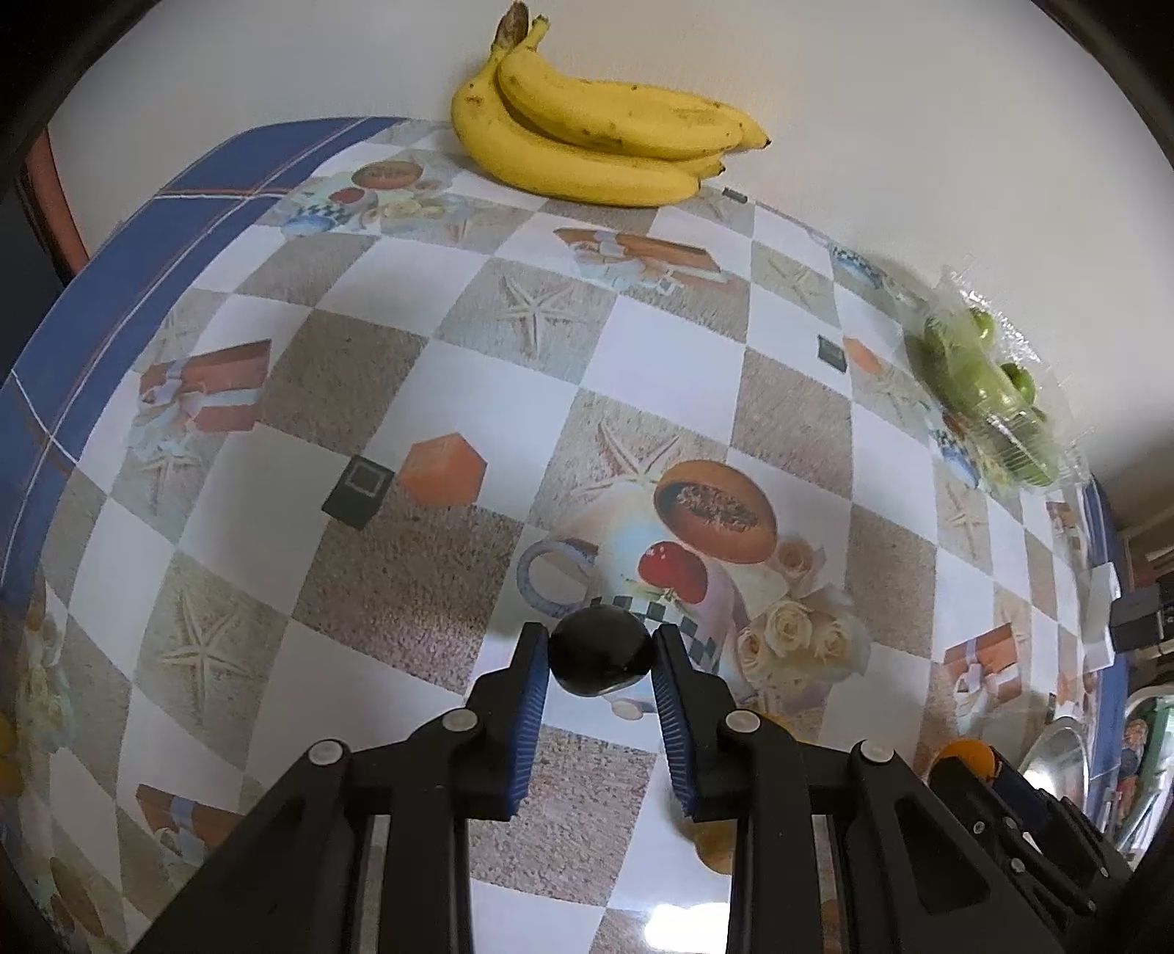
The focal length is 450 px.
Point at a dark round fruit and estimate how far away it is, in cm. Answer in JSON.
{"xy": [601, 650], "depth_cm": 10.6}
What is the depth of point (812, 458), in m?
0.189
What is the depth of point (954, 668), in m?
0.169
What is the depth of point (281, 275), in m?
0.170
